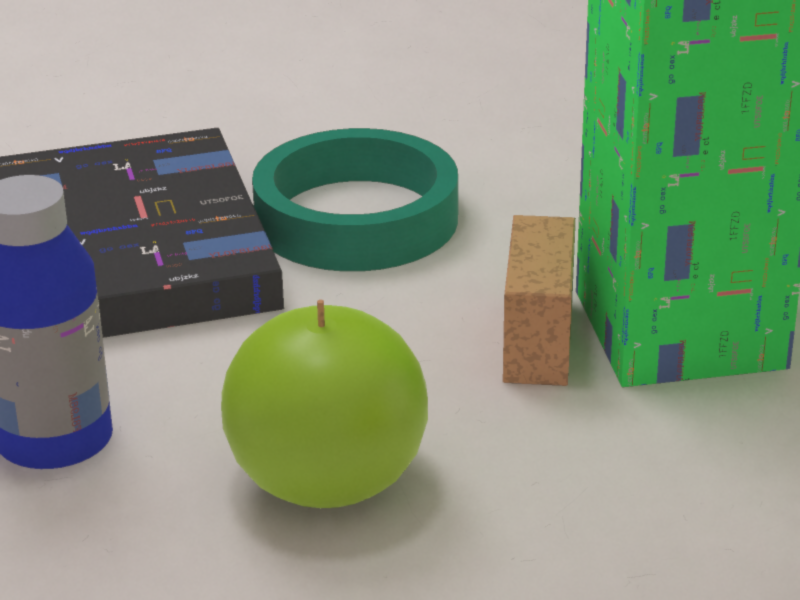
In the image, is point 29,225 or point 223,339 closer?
point 29,225

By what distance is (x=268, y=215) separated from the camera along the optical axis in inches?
33.42

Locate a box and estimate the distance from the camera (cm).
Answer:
(538, 300), 74.1 cm

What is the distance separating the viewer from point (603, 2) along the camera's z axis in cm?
72.7

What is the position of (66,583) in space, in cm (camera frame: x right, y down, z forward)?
(-11.8, 10.0, 66.2)

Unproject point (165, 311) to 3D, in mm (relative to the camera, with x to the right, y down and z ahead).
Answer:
(-100, 5, 798)

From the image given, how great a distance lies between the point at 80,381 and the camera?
70.6 cm

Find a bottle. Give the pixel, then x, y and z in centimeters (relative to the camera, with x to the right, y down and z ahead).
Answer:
(48, 333), at (-12.9, 1.2, 68.8)

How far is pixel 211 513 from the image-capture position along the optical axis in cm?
69.4

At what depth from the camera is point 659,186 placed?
0.713 metres

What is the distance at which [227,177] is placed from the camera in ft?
2.872

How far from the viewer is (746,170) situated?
0.716 metres

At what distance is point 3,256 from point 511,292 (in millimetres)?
198

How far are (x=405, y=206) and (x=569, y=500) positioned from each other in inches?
7.69

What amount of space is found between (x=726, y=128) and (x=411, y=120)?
292 mm

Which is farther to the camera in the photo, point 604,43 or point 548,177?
point 548,177

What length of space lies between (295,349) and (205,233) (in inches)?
7.13

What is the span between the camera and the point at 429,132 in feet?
3.143

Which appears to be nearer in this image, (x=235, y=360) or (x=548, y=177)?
(x=235, y=360)
